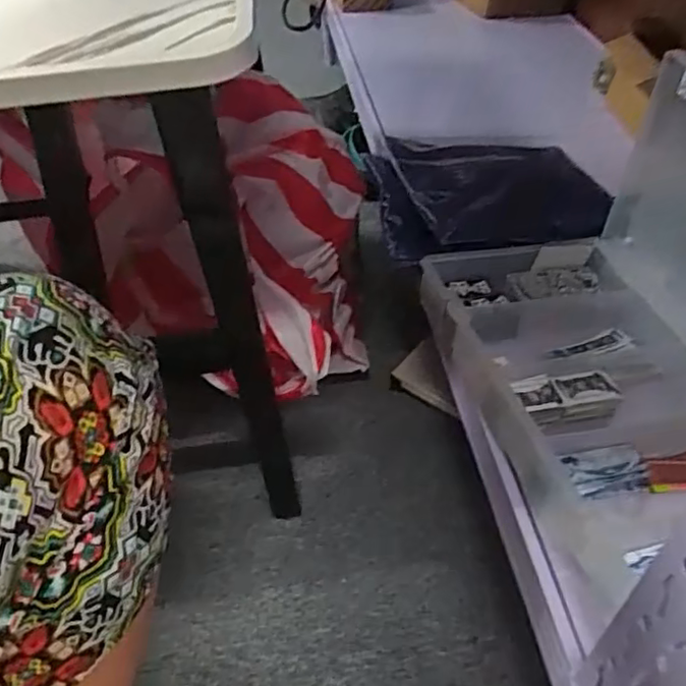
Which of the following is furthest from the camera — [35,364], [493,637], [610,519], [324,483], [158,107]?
[324,483]

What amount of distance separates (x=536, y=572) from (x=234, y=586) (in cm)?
31.7

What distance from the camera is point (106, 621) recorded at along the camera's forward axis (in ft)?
1.15

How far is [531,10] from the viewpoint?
119.3 centimetres

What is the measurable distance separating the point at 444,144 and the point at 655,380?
402 mm

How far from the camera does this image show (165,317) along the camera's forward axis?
0.65 m

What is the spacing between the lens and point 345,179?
0.74 m

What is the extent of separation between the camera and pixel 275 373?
0.57 m

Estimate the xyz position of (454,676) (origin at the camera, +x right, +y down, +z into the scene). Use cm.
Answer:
(10.0, 29.9, 57.0)

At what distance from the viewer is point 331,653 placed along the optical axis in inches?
23.28

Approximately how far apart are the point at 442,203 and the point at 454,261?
0.11 metres

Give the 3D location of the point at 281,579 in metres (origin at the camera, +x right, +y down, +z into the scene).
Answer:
(-0.062, 0.240, 0.644)

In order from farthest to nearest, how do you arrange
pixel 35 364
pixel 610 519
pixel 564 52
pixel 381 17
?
1. pixel 381 17
2. pixel 564 52
3. pixel 610 519
4. pixel 35 364

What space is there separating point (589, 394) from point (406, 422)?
0.919 ft

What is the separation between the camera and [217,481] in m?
0.73

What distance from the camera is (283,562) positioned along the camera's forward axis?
2.158 ft

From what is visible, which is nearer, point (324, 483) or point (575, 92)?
point (324, 483)

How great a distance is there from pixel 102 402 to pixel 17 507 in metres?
0.07

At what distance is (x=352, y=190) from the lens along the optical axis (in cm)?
74.4

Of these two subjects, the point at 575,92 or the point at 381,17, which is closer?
the point at 575,92

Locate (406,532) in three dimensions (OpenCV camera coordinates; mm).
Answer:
(67, 201, 671)

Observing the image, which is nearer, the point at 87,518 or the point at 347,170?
the point at 87,518

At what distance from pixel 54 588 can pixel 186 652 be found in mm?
317
